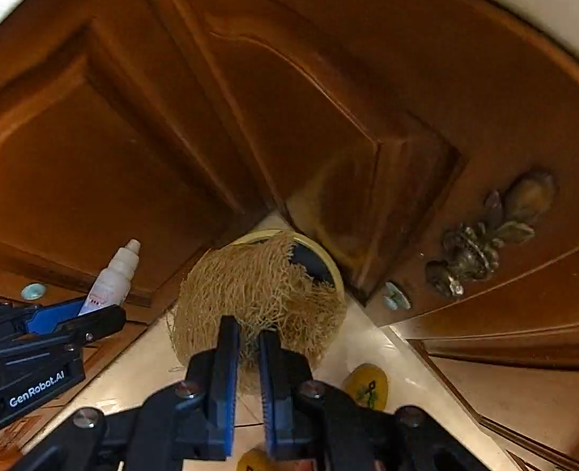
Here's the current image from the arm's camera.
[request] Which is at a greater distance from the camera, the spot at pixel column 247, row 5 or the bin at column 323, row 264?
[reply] The bin at column 323, row 264.
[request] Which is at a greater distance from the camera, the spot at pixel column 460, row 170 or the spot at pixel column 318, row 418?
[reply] The spot at pixel column 460, row 170.
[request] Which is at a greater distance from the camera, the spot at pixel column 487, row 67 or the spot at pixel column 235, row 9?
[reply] The spot at pixel column 235, row 9.
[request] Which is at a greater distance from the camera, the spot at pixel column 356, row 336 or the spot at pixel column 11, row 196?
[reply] The spot at pixel column 356, row 336.
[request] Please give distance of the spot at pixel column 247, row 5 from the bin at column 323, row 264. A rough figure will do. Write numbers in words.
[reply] Four hundred thirty-six millimetres.
